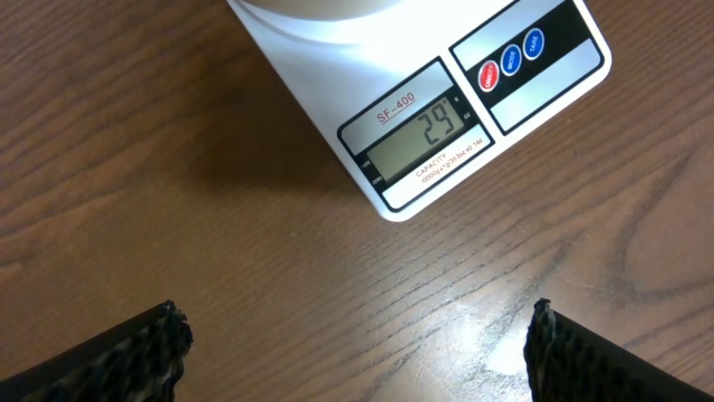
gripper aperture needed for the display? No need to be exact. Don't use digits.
Two centimetres.
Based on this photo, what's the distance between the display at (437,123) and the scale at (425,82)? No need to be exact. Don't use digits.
Two centimetres.
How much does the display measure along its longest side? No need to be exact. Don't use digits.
Five centimetres.
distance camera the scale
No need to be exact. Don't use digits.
Nineteen centimetres.
